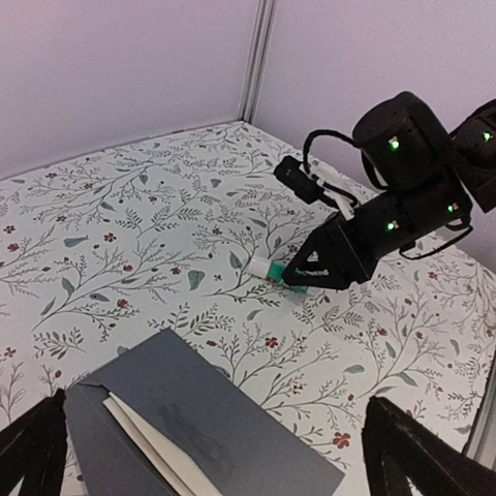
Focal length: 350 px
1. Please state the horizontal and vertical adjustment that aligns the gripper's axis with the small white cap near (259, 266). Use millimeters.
Go 54 mm right and 120 mm down.
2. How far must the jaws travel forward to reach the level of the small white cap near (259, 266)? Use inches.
Roughly 12.2 in.
